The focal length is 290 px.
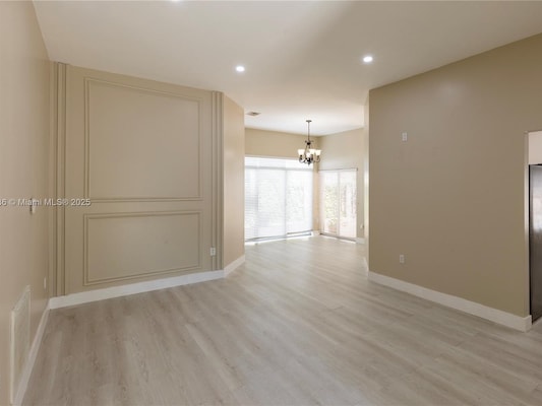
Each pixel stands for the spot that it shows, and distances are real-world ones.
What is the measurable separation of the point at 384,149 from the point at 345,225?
3993mm

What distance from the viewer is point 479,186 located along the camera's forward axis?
3141 millimetres

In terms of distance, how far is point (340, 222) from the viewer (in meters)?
8.10

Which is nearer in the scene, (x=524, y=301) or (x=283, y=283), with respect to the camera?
(x=524, y=301)

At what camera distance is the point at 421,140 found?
12.2ft

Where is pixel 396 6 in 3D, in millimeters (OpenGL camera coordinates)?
(1043, 1634, -2345)

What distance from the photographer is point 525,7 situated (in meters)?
2.29

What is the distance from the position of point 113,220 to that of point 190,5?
281 centimetres

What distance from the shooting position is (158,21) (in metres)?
2.71

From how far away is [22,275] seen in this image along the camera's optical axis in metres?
2.20

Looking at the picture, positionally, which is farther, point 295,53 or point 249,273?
point 249,273

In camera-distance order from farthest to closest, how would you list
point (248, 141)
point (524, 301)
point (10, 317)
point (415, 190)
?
point (248, 141)
point (415, 190)
point (524, 301)
point (10, 317)

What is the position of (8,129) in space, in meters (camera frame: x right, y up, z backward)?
(-1.57, 0.44, -1.82)

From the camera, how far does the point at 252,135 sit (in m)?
7.56

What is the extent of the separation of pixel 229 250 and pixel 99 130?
2.58 m

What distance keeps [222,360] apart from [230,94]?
3.91 m

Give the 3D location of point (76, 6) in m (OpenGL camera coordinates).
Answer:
(-1.64, 1.66, -2.53)

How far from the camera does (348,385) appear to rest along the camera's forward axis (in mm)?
2051

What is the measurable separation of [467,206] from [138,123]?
4341 millimetres

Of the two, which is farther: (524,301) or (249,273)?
(249,273)

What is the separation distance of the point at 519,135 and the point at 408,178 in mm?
1301

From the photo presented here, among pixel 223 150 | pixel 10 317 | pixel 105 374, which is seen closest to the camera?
pixel 10 317

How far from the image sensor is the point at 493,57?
2.98 m
